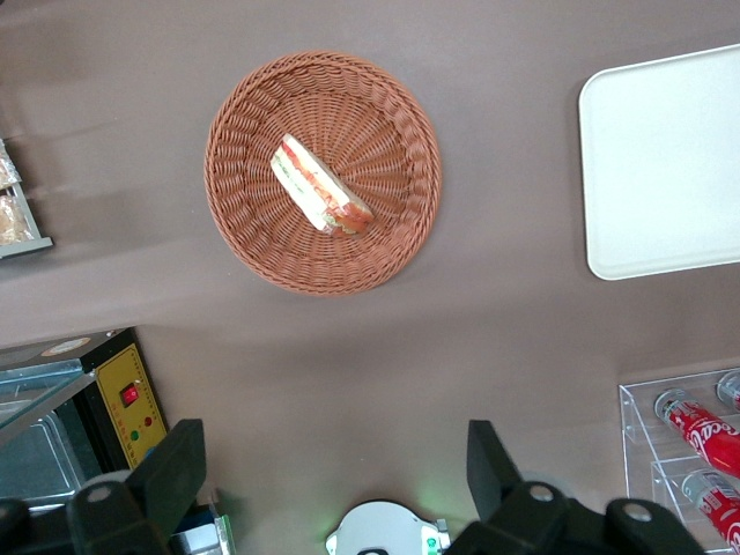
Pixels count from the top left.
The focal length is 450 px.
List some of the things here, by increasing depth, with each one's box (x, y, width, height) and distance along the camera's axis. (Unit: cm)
- red soda bottle: [654, 388, 86, 90]; 54.3 cm
- white tray: [579, 45, 161, 235]; 55.9 cm
- brown wicker basket: [205, 52, 236, 244]; 57.3 cm
- wrapped sandwich: [271, 134, 102, 102]; 57.3 cm
- packaged bread: [0, 139, 21, 51]; 59.7 cm
- clear plastic container: [0, 413, 86, 98]; 59.9 cm
- packaged bread: [0, 194, 34, 52]; 61.7 cm
- gray metal rack: [0, 183, 53, 76]; 61.8 cm
- clear plastic container: [620, 369, 120, 184]; 66.0 cm

